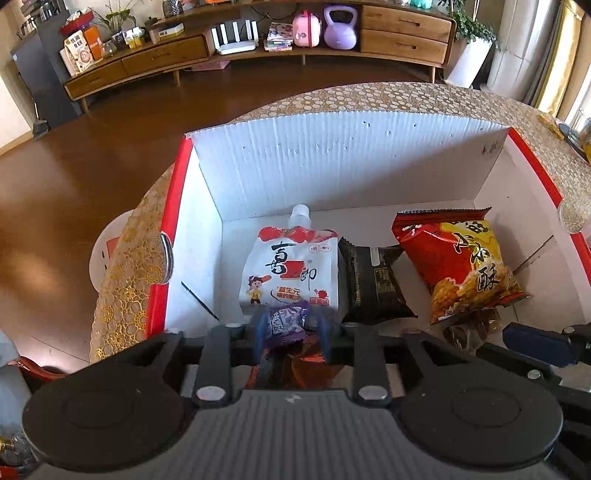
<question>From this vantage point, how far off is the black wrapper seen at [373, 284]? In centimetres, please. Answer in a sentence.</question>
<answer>The camera is separated from the black wrapper seen at [373, 284] by 19.2 centimetres.</answer>
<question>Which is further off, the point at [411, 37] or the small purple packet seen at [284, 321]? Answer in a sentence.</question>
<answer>Out of the point at [411, 37] and the small purple packet seen at [284, 321], the one further from the camera is the point at [411, 37].</answer>
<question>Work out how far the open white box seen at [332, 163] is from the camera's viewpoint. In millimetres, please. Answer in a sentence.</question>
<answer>The distance from the camera to the open white box seen at [332, 163] is 214 millimetres.</answer>
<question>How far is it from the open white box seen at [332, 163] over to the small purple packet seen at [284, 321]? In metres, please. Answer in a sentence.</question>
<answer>The vector from the open white box seen at [332, 163] to the small purple packet seen at [284, 321] has a length of 0.135 metres.</answer>
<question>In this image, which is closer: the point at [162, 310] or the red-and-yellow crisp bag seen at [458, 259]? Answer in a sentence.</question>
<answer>When the point at [162, 310] and the red-and-yellow crisp bag seen at [458, 259] are compared by distance to the camera, the closer is the point at [162, 310].</answer>
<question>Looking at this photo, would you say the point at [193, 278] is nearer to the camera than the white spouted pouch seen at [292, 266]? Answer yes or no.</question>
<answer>Yes.</answer>
